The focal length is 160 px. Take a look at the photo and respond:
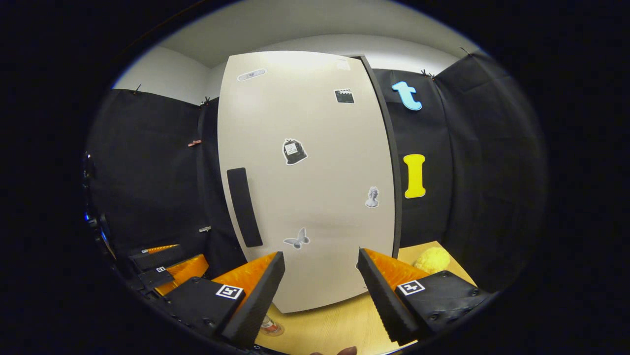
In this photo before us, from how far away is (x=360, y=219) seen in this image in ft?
1.124

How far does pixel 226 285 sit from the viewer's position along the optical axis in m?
0.068

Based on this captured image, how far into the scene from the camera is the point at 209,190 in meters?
0.750

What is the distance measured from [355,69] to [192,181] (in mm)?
992

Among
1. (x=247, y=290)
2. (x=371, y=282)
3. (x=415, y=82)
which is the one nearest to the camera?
(x=247, y=290)

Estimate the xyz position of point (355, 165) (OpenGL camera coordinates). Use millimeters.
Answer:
(85, 37, -329)

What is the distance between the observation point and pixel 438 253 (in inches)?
18.56

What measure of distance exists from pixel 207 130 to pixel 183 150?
21.8 centimetres

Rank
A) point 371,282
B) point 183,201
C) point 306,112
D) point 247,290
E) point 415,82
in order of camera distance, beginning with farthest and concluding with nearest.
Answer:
1. point 415,82
2. point 183,201
3. point 306,112
4. point 371,282
5. point 247,290

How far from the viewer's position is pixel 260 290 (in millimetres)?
75

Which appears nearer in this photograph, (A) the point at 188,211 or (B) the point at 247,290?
(B) the point at 247,290

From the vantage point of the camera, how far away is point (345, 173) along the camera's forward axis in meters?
0.329

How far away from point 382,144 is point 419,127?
86.6 centimetres

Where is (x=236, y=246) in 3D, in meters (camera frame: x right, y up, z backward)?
(-0.468, -0.439, -0.777)

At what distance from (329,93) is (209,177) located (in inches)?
31.45

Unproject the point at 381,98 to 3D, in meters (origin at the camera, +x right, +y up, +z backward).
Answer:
(0.165, 0.237, -0.323)

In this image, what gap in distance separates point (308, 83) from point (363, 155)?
0.231m

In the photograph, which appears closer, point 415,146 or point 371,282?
point 371,282

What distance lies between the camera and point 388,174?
1.111ft

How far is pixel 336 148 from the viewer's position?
1.057ft

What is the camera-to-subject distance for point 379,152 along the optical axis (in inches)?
13.07

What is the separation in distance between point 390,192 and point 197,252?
3.766 ft
